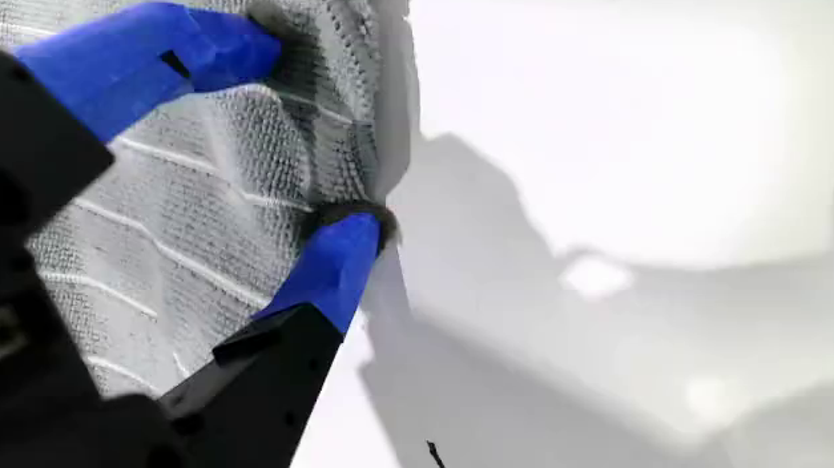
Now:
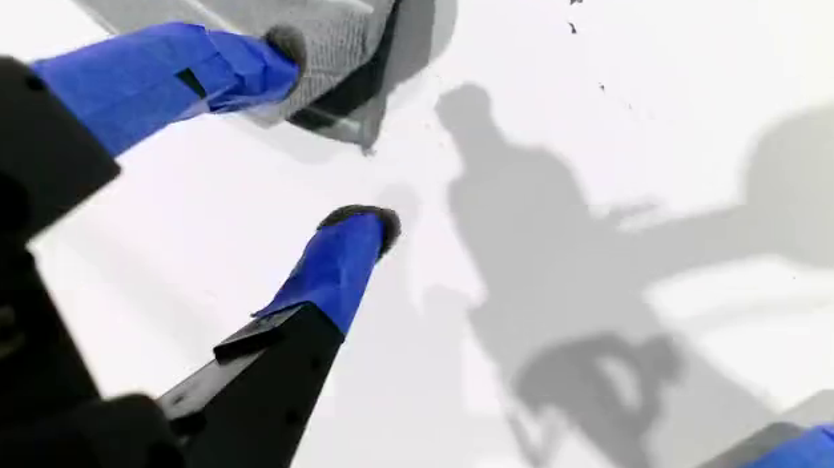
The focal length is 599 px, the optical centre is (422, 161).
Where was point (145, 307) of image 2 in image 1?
out of view
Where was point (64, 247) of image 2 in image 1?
out of view
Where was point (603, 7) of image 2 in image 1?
out of view
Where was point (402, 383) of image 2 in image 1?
out of view
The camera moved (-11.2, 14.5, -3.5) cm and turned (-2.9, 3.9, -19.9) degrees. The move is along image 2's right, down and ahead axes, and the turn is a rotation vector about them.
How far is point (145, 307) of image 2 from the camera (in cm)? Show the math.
Match in image 1: out of view, so can't triangulate
Depth by eye ≈ 32.3 cm
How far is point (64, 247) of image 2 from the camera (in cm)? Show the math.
Match in image 1: out of view, so can't triangulate
Depth by eye ≈ 33.8 cm
